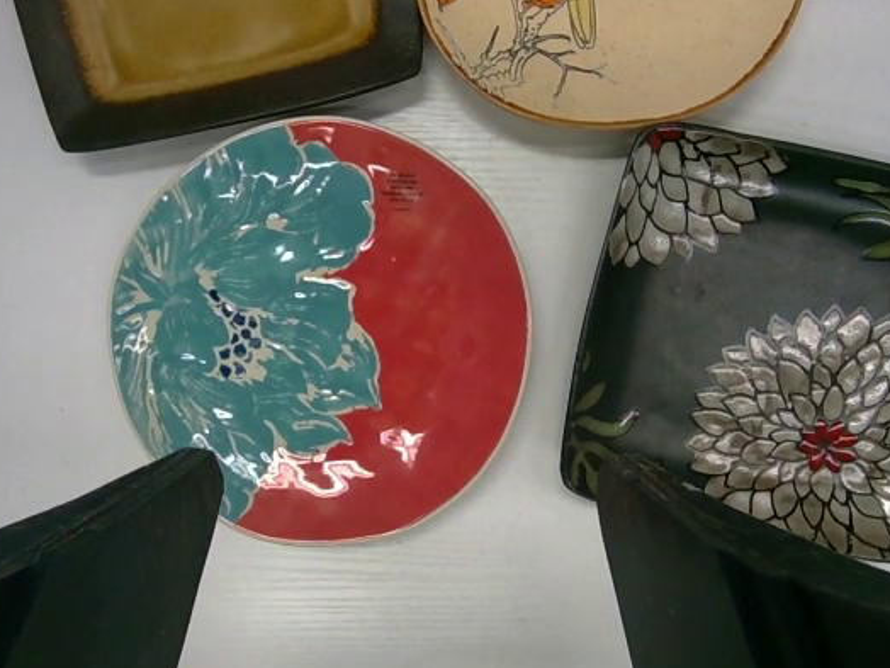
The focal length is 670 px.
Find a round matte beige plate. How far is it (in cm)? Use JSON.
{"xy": [624, 39], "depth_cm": 33.6}
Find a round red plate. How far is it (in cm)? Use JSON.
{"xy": [318, 328], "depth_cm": 34.6}
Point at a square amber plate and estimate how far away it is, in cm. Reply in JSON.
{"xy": [216, 31], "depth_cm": 34.1}
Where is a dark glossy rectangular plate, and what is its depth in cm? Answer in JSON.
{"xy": [777, 345], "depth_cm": 34.3}
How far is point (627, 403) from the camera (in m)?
0.34
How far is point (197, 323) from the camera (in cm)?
34.5
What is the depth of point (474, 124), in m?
0.35
